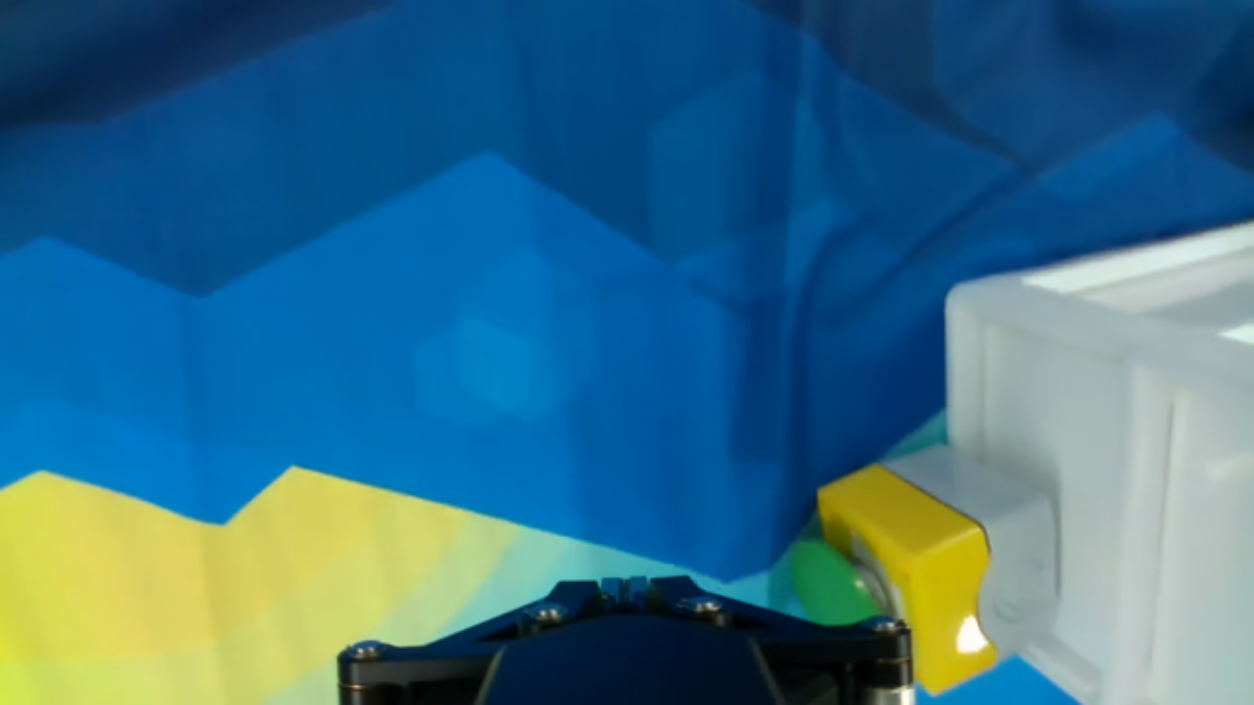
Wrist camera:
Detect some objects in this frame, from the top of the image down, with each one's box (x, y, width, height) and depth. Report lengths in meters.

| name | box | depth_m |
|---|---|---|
| white plastic container | [946, 225, 308, 480] | 0.327 |
| green round object | [790, 539, 92, 88] | 0.377 |

